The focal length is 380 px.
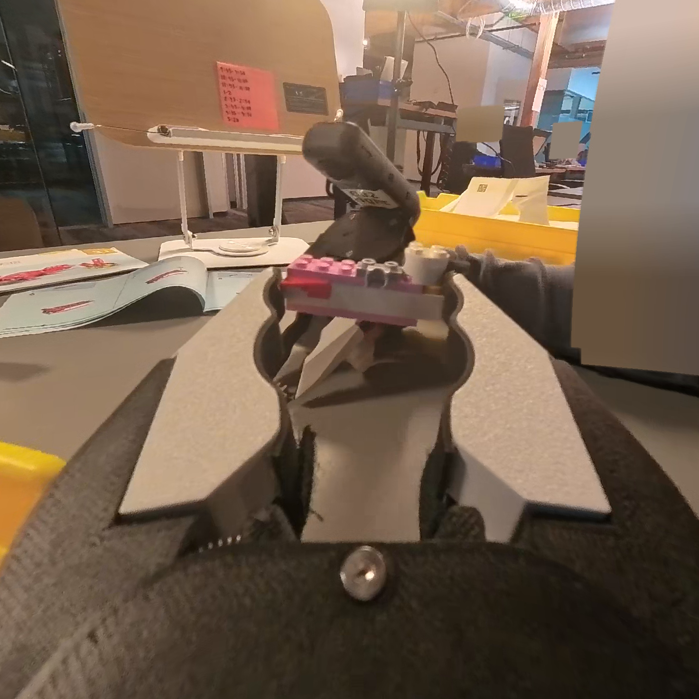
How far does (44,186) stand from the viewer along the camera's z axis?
3388mm

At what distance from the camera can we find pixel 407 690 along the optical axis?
4.4cm

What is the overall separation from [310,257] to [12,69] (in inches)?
177.98

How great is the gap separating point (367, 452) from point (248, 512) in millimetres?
167

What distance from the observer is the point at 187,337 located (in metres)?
0.346

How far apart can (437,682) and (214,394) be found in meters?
0.061

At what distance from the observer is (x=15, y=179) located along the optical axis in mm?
3265

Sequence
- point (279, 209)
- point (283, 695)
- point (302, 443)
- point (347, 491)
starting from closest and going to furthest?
point (283, 695), point (347, 491), point (302, 443), point (279, 209)

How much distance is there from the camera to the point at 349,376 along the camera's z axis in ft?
0.994

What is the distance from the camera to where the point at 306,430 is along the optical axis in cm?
24.4

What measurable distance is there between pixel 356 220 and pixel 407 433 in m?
0.172

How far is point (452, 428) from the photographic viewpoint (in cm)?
7.6

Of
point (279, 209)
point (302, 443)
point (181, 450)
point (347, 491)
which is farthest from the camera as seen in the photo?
point (279, 209)

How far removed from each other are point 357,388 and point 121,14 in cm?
51.0

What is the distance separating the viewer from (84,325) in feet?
1.171

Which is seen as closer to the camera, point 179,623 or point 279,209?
point 179,623

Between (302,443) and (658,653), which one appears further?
(302,443)

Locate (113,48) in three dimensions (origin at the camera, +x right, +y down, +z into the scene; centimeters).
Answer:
(-27.0, -34.7, 42.2)

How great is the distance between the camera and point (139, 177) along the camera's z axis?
3.618 metres

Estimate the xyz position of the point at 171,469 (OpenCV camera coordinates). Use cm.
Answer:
(-3.1, 2.1, 7.1)

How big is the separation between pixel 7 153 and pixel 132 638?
4.527 meters

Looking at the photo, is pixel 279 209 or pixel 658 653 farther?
pixel 279 209

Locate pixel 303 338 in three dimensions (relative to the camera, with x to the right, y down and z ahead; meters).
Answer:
(-0.035, -0.010, 0.306)
